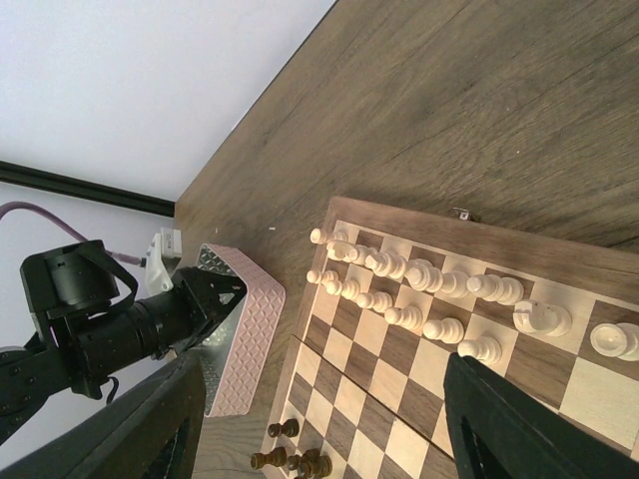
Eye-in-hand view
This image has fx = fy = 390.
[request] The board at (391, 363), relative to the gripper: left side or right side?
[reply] My answer: right.
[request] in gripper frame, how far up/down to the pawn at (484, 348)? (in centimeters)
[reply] The up/down offset of the pawn at (484, 348) from the tool axis, in the tool frame, is 7.9 centimetres down.
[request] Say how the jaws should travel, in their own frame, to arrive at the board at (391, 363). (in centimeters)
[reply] It's 5.1 centimetres to the right, 13.2 centimetres down and 14.9 centimetres forward.
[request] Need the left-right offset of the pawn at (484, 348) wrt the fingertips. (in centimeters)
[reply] Should be 9.3 centimetres to the right.
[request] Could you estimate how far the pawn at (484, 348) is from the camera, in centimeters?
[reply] 22.2 centimetres or so.
